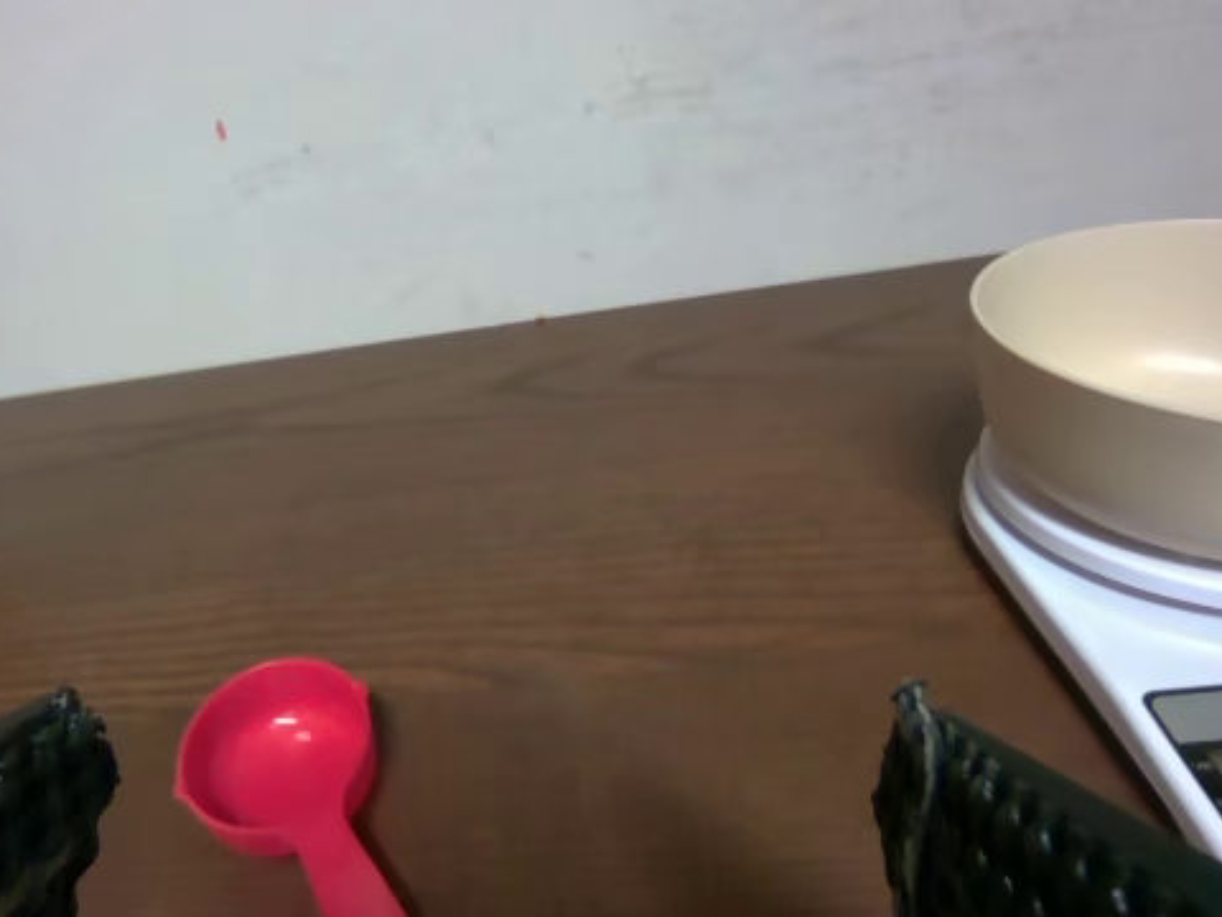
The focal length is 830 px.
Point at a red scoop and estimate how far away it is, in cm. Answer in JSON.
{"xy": [276, 755], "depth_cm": 29.2}
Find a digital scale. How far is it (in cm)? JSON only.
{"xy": [1174, 632], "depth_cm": 26.0}
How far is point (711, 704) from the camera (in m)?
0.293
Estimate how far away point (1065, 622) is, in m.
0.271
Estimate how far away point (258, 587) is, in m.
0.394
